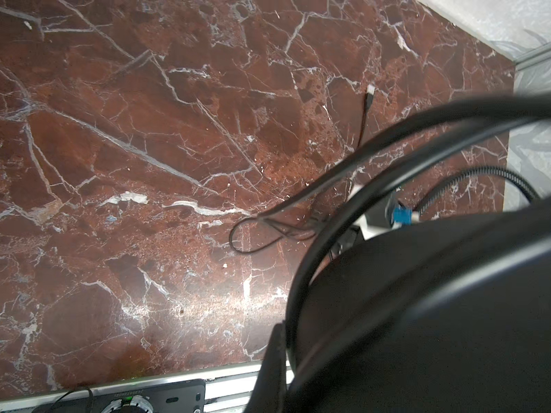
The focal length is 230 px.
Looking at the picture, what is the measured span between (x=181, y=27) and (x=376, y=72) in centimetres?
36.2

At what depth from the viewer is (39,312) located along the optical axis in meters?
0.31

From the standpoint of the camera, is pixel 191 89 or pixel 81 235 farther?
pixel 191 89

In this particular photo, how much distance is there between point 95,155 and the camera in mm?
324

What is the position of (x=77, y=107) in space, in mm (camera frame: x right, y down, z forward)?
(-249, -117, 316)

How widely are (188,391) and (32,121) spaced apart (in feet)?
1.29

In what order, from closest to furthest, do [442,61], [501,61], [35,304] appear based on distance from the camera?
[35,304] → [442,61] → [501,61]

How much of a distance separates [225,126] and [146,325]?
0.30 metres

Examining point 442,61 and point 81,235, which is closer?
point 81,235

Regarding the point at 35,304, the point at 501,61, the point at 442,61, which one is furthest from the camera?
the point at 501,61

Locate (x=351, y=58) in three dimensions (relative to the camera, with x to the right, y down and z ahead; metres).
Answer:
(0.151, -0.269, 0.438)

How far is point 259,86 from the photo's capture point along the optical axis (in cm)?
38.5

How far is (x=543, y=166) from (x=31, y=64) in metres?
1.08

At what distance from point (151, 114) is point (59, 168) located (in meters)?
0.12

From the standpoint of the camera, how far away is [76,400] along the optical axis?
0.32 m

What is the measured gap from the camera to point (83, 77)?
12.49 inches

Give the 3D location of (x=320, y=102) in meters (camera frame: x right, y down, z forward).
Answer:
(0.086, -0.179, 0.421)

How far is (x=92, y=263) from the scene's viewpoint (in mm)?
326

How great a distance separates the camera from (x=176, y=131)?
0.35 metres

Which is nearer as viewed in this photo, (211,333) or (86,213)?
(86,213)

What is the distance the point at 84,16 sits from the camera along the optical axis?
0.32 meters

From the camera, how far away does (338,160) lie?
435mm

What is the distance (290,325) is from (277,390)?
0.98 inches
